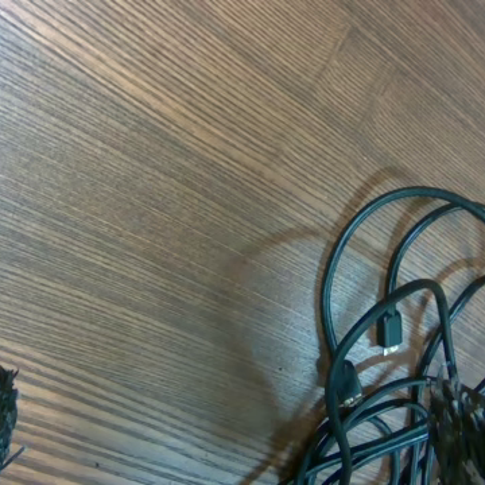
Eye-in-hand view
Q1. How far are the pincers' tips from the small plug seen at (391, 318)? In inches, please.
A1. Around 8.1 inches

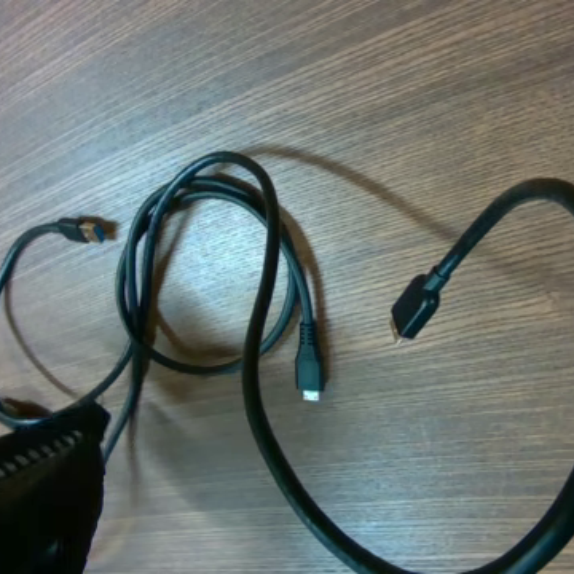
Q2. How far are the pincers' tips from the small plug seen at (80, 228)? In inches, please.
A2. Around 11.4 inches

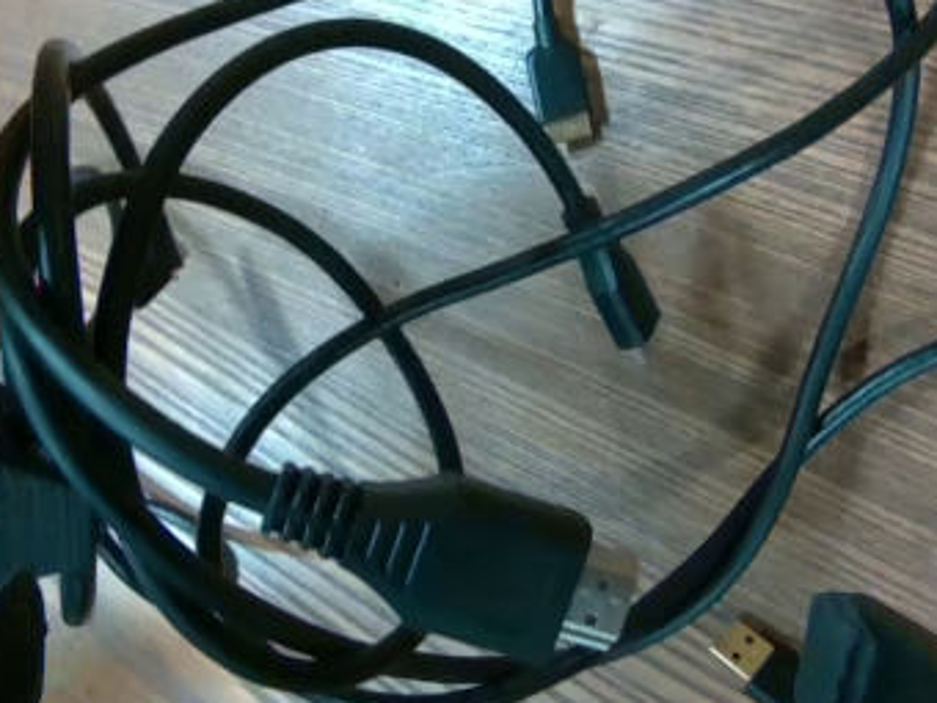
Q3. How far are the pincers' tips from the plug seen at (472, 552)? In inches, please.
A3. Around 1.0 inches

